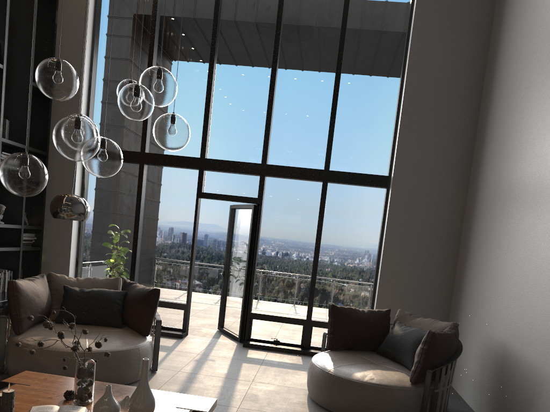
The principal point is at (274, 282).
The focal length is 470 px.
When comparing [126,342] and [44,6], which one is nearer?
[126,342]

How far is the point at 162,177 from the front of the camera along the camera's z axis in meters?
6.66

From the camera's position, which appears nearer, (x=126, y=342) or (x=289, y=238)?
(x=126, y=342)

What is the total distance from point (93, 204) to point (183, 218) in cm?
136

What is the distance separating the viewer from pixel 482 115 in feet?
18.9

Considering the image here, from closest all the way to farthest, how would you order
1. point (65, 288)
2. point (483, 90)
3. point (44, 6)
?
point (65, 288), point (483, 90), point (44, 6)

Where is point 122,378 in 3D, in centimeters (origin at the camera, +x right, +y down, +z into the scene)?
(-141, 89, 434)

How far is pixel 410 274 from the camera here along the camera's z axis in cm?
614

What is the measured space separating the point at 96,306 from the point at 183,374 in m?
1.15

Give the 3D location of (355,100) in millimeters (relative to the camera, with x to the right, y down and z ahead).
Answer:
(1076, -2440, 6299)

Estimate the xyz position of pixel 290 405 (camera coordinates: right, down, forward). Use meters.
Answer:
(0.15, 1.15, 4.40)

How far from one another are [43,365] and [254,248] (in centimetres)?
329

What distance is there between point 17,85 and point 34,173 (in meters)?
4.44

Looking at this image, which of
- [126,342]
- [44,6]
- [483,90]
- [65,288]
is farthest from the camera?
[44,6]

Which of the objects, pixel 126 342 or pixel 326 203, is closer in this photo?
pixel 126 342

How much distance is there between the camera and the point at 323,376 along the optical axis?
14.4ft

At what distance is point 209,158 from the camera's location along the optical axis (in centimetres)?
657

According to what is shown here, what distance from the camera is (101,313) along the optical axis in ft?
16.1

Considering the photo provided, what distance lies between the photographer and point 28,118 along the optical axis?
602 centimetres

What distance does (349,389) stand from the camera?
4.16 meters

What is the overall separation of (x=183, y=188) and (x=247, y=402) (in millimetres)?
3505

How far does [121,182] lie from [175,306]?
1943mm

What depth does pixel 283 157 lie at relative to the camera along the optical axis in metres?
6.46
